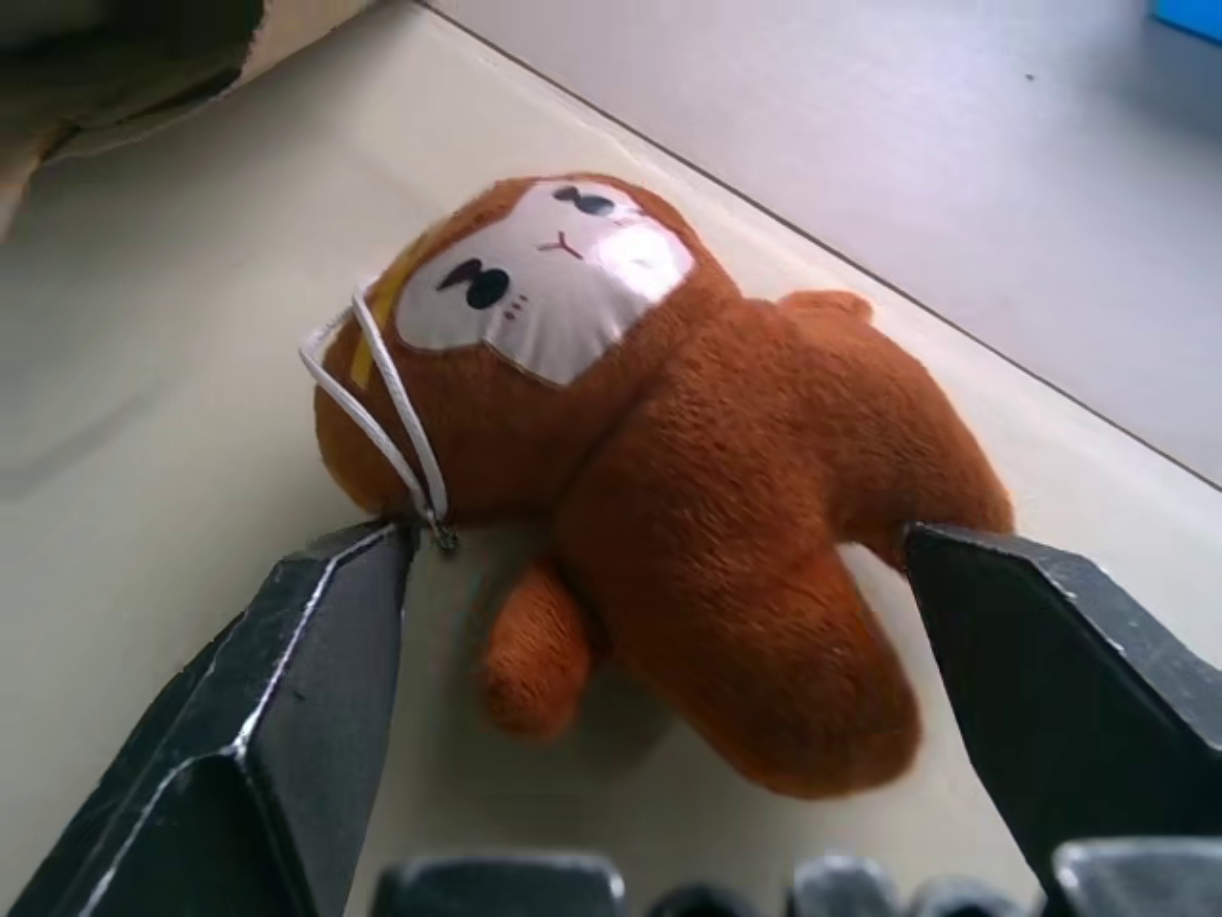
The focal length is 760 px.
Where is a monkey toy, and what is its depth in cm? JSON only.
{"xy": [650, 461], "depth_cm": 10.2}
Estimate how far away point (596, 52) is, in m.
0.215
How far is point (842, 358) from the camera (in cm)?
10.9
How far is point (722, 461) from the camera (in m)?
0.100
